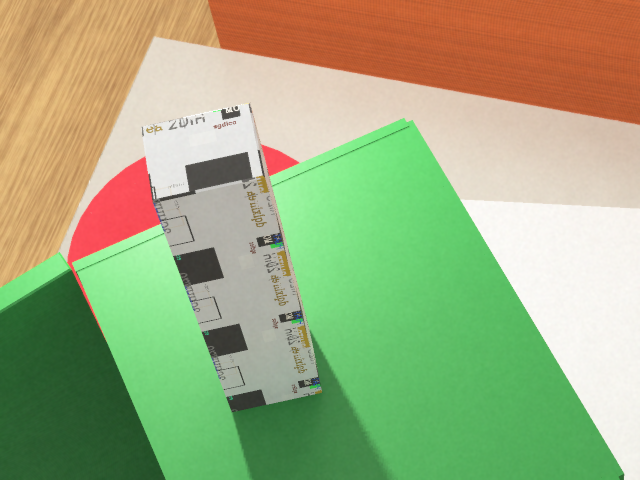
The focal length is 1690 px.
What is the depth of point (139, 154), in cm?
132.8
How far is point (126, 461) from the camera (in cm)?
108.6
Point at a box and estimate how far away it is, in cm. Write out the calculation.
Pixel: (232, 253)
Opposite edges: (179, 273), (286, 245)
Apparent size = √((286 − 179)² + (273 − 245)²) = 111 px
Actual size ≈ 4.8 cm
Depth = focal length × actual size ÷ apparent size = 1690 × 4.8 ÷ 111 = 73.1 cm
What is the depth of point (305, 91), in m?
1.34
